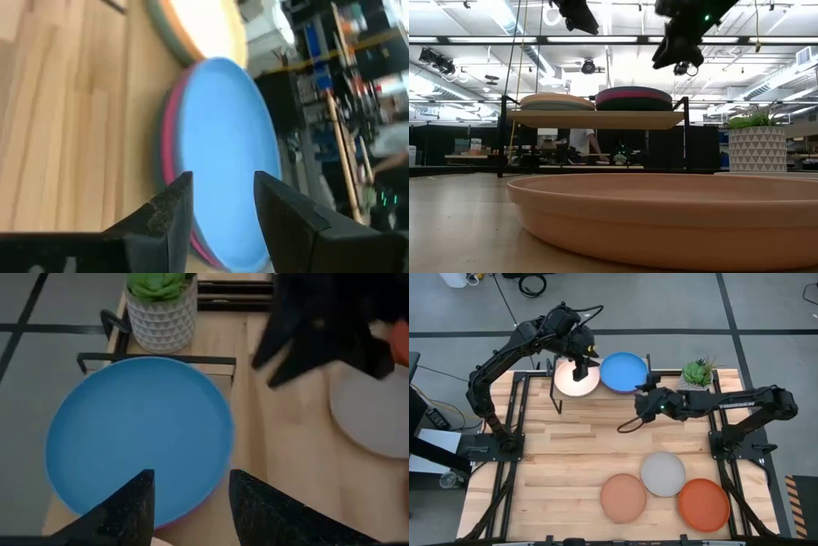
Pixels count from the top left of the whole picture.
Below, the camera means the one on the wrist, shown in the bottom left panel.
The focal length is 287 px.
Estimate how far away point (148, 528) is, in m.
0.09
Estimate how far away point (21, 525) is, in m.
1.22
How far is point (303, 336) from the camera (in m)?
0.24
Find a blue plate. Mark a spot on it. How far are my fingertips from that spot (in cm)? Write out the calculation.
Where the fingertips would meet: pixel (197, 485), depth ≈ 11.0 cm
Blue plate: pixel (138, 441), depth ≈ 31.5 cm
Forward = object depth - fingertip depth = 31.5 - 11.0 = 20.5 cm
Right of the fingertips ≈ -4.6 cm
Down from the fingertips ≈ -1.2 cm
Total distance = √(forward² + right² + down²) = √(20.5² + (-4.6)² + (-1.2)²) = 21.0 cm
